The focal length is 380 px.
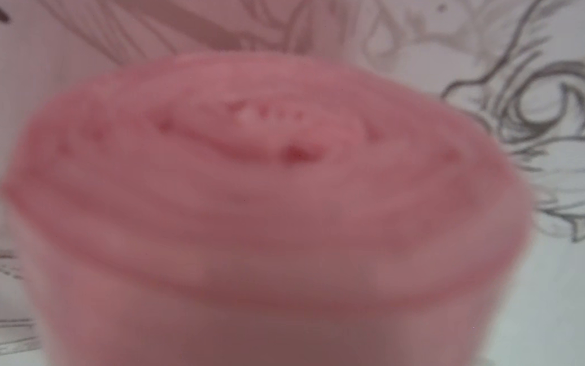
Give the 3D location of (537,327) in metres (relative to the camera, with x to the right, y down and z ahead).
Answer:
(0.057, 0.032, 0.102)

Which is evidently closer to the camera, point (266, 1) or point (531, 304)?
point (266, 1)

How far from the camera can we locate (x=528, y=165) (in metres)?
0.077

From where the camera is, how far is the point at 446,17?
0.201 ft

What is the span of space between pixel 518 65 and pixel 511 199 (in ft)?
0.084

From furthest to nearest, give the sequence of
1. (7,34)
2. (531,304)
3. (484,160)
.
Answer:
(531,304) > (484,160) > (7,34)

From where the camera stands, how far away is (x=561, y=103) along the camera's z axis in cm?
7.2

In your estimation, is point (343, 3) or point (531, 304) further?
point (531, 304)

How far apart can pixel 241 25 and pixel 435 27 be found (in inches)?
1.16

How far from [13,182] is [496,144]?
8.7 cm

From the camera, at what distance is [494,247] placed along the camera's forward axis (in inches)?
3.39

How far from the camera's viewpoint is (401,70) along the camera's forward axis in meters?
0.064

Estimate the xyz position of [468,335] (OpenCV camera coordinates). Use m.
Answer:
(0.040, 0.033, 0.098)

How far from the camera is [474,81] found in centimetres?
6.7

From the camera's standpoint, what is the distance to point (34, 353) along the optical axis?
8.4cm

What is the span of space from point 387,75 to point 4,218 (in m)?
0.073

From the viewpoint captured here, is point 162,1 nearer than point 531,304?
Yes

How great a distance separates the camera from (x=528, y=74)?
0.224 ft

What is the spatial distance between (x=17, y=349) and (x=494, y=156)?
0.361 ft

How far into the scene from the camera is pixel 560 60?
68 mm

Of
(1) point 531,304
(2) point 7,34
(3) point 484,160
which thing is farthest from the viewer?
(1) point 531,304

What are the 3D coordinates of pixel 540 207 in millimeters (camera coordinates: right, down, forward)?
(47, 4, 83)
